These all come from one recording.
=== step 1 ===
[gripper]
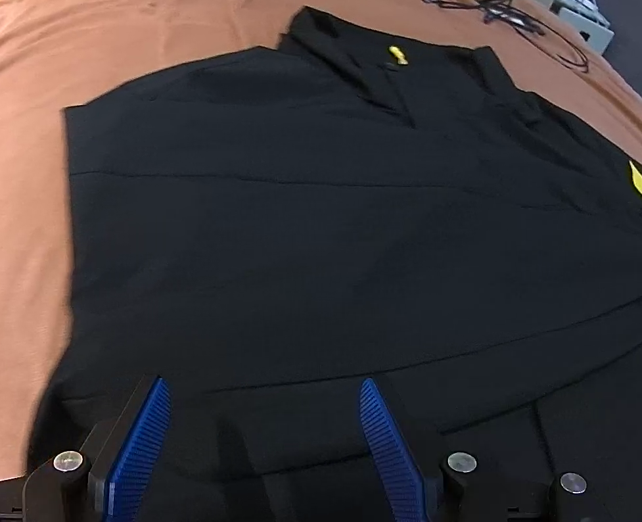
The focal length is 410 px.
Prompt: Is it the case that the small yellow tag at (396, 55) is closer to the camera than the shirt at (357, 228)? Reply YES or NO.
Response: NO

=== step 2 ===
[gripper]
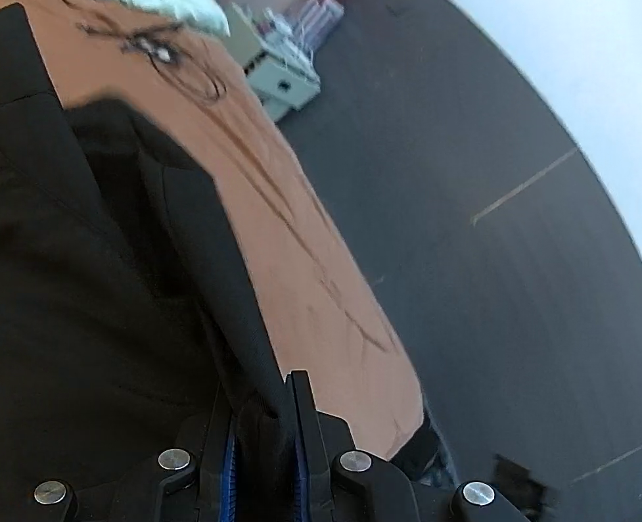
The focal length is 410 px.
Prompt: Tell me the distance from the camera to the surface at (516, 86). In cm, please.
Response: 134.4 centimeters

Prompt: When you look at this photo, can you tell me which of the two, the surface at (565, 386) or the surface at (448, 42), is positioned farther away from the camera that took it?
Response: The surface at (448, 42)

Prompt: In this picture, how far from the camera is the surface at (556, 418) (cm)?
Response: 125.9 centimeters

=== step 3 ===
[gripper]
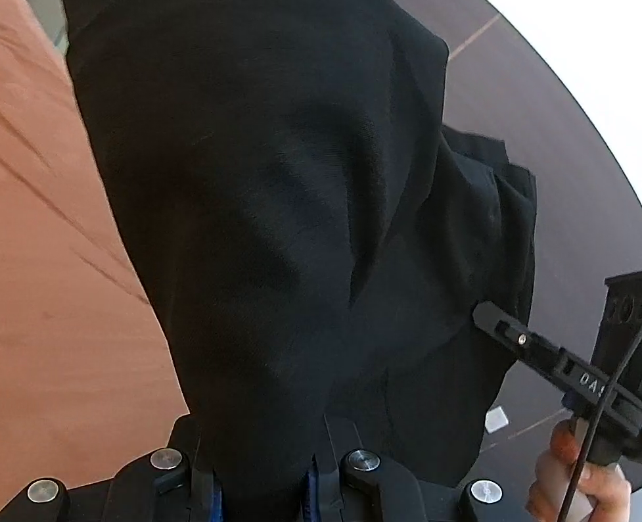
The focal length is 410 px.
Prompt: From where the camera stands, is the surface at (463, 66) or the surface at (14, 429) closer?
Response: The surface at (14, 429)

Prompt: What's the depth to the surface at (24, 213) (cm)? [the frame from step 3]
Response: 34.5 centimeters

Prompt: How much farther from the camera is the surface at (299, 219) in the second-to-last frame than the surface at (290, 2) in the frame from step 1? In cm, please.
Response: 33.9 centimeters

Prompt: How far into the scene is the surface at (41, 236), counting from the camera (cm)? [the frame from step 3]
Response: 34.6 centimeters

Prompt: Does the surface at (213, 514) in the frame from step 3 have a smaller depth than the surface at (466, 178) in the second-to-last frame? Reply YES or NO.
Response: YES

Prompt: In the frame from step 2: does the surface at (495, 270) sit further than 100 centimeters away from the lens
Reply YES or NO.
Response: YES

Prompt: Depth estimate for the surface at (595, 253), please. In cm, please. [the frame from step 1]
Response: 27.1 centimeters

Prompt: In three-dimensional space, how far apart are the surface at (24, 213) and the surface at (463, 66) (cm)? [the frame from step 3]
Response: 108.4 centimeters

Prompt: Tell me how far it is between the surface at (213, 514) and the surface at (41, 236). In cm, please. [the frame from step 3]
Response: 39.7 centimeters

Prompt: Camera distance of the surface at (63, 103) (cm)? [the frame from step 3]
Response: 49.0 centimeters

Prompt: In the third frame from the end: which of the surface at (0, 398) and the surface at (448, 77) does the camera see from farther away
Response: The surface at (448, 77)

